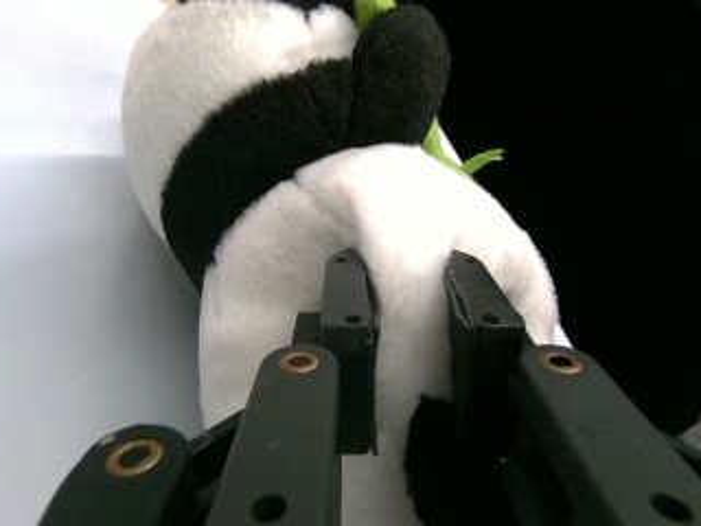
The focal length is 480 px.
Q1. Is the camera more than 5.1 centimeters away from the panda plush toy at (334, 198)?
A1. yes

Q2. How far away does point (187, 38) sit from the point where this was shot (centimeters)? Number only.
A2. 13.8

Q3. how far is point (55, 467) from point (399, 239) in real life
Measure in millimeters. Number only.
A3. 138

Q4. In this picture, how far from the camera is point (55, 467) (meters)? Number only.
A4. 0.153

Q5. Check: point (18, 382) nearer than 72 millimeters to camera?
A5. no

